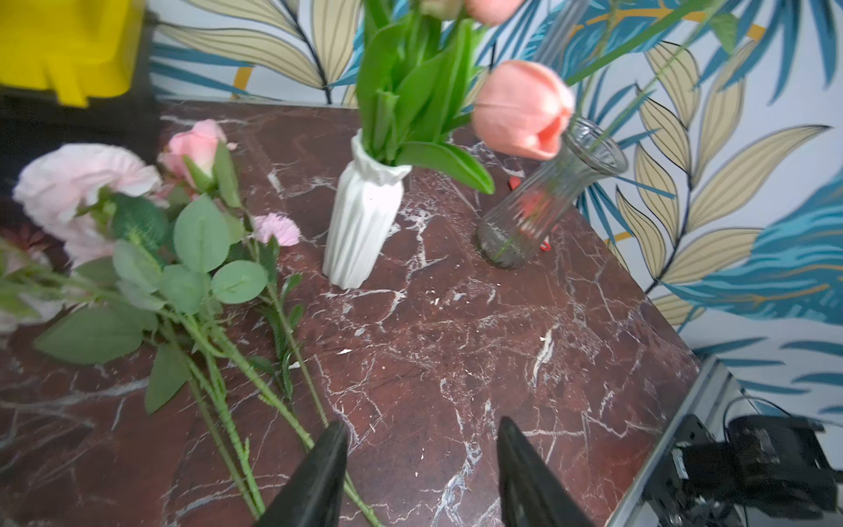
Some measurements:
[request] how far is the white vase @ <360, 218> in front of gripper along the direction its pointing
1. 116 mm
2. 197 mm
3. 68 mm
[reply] 2
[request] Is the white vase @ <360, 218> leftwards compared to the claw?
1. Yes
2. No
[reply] 1
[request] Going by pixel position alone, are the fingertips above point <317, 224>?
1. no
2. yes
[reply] 1
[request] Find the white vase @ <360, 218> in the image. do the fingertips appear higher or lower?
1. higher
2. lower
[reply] 2
